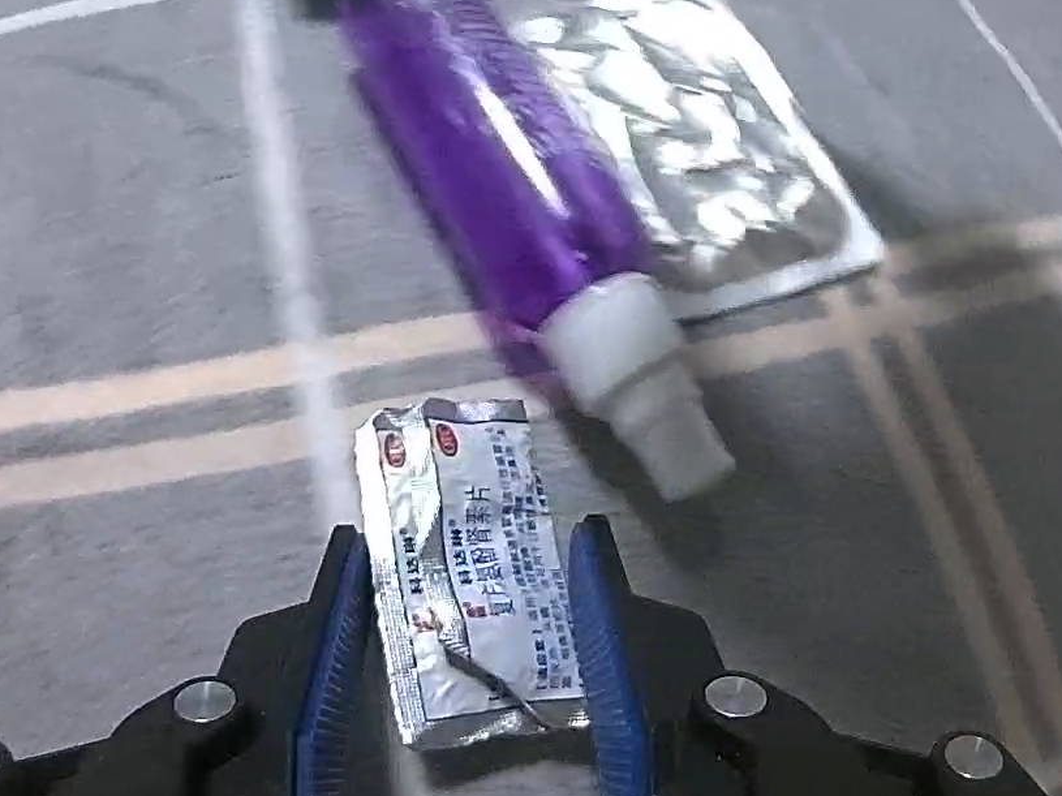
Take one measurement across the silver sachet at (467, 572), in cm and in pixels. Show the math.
Real span ~ 5.6 cm
Opposite edges: (440, 397), (494, 737)
Span in the image = sqrt((494 - 440)**2 + (737 - 397)**2) = 344 px
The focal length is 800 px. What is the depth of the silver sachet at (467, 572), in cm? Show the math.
Depth = focal length * real span / span in the image = 800 * 5.6 / 344 = 13.0 cm
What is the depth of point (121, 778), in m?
0.062
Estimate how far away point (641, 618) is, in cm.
9.2
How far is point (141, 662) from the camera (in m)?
0.119
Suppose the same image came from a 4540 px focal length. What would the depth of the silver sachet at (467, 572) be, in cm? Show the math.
Depth = focal length * real span / span in the image = 4540 * 5.6 / 344 = 73.9 cm
